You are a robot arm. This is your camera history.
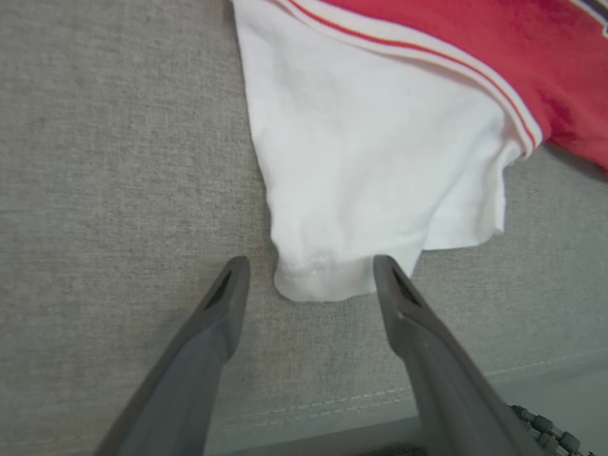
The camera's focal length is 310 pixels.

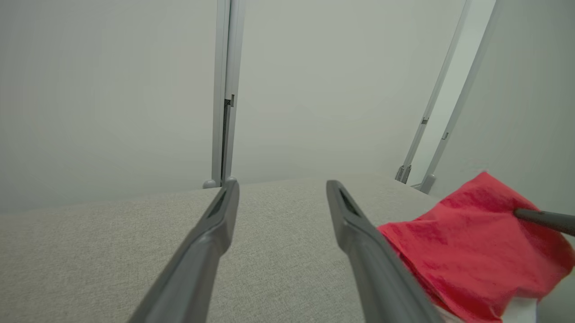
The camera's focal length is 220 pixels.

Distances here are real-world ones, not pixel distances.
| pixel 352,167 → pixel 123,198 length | 84.4 centimetres. |
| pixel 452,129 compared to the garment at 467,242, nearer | The garment at 467,242. |
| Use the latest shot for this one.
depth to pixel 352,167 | 100.3 centimetres. |
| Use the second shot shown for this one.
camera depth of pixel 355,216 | 8.1 centimetres. |
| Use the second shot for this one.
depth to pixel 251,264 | 24.3 centimetres. |
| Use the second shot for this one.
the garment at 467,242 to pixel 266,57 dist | 61.3 centimetres. |
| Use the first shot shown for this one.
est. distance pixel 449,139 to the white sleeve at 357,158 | 3.9 centimetres. |
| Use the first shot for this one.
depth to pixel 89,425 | 10.1 centimetres. |
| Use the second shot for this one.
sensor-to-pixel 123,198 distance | 57.2 centimetres. |
